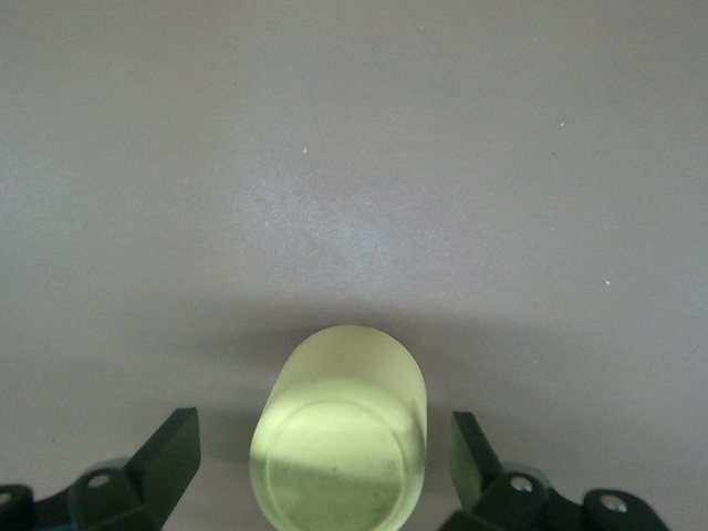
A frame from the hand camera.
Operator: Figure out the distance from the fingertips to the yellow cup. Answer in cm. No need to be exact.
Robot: 3 centimetres
